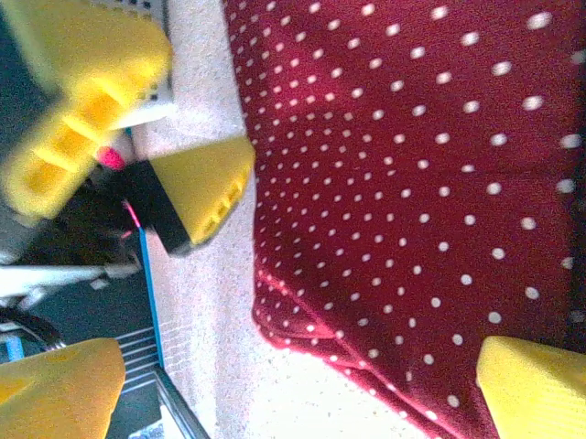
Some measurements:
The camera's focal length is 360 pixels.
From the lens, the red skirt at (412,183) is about 5.8 in away.
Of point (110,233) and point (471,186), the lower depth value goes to point (471,186).
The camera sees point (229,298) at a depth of 13.4 in.
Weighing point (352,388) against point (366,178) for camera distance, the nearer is point (366,178).
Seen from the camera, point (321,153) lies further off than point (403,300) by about 1.6 in.
